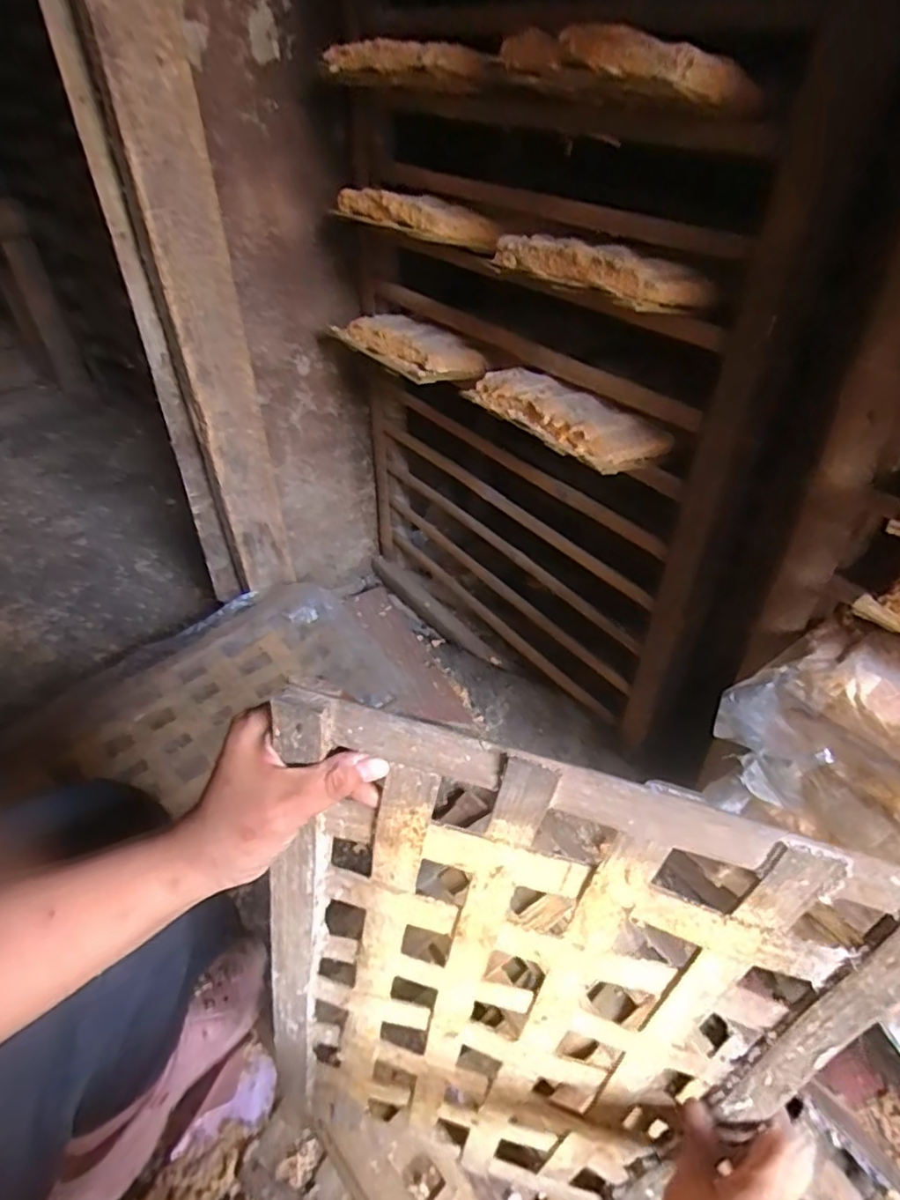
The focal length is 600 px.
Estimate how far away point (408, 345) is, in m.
0.824
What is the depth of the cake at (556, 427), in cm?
67.9
